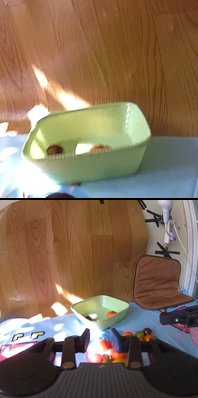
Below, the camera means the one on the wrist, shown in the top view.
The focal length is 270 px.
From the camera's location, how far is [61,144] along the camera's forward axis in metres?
0.468

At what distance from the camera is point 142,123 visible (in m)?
0.405

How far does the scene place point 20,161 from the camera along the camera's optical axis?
16.65 inches

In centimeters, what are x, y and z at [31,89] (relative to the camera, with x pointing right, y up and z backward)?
(-14.4, 2.2, -57.5)

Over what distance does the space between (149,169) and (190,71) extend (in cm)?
18.5

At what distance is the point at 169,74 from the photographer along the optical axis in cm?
45.7

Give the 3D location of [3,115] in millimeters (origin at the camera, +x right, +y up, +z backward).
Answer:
(-225, -36, -620)

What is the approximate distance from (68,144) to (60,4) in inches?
9.75

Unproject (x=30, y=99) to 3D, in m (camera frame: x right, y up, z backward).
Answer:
(-0.148, 0.000, -0.584)

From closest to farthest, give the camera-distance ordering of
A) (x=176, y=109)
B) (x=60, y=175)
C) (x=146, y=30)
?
(x=60, y=175), (x=146, y=30), (x=176, y=109)

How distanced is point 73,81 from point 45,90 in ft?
0.235

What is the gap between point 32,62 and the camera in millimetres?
542

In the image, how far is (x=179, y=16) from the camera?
40.4 cm

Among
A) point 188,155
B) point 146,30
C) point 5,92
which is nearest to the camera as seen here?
point 188,155

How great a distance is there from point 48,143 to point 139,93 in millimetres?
184

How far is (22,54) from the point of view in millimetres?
542

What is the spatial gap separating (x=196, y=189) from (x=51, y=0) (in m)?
0.383

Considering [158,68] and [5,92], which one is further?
[5,92]

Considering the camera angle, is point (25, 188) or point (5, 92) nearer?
point (25, 188)

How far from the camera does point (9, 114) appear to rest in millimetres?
612

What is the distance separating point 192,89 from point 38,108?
32.3 cm

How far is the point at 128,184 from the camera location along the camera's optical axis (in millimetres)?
334
